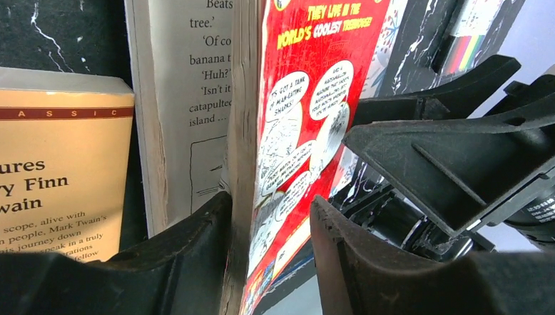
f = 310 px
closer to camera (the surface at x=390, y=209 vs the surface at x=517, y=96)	The surface at x=517, y=96
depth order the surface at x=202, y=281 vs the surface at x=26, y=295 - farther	The surface at x=202, y=281
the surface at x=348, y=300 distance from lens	72 mm
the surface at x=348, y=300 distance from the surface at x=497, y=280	45 mm
